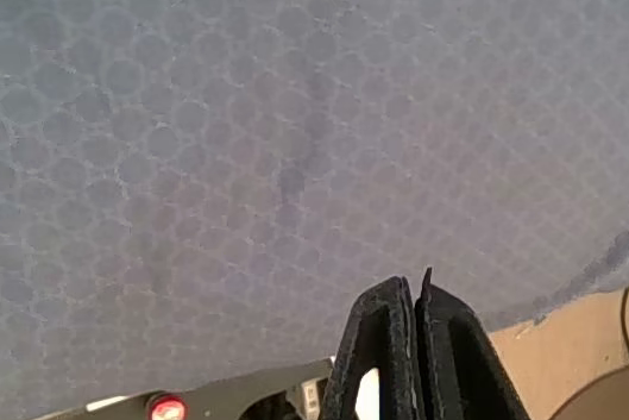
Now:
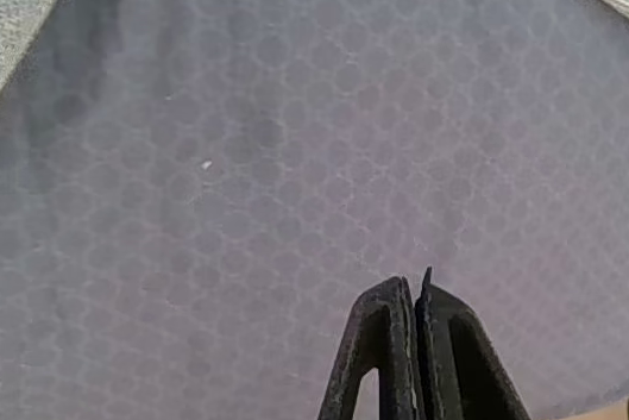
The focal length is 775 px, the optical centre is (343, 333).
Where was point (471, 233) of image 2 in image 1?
[346, 103]
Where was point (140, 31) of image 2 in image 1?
out of view
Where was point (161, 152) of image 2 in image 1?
out of view
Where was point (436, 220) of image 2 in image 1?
[297, 87]
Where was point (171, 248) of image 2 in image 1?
out of view
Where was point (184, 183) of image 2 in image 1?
out of view
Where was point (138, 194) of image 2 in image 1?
out of view
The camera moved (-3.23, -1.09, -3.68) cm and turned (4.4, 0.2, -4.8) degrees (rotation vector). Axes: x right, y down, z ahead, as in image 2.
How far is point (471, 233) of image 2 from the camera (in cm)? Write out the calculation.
Same point in image 1: (346, 103)
Lens distortion: small
Without the rotation = (346, 103) rotated by (-4.4, -0.2, 4.8) degrees = (360, 167)
Disparity in x = 360 - 471 = -111 px
Pixels from centre = 360 - 343 = 17 px
Depth = (focal length * move right - pixels from centre * move ahead) / disparity = (775 * (-3.23) - 17 * (-3.68)) / (-111) = (-2503.25 - (-62.56)) / (-111) = -2440.69 / (-111) = 22.0 cm
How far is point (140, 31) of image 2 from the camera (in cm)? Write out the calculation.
Same point in image 1: out of view, so can't triangulate
Depth: about 15.1 cm
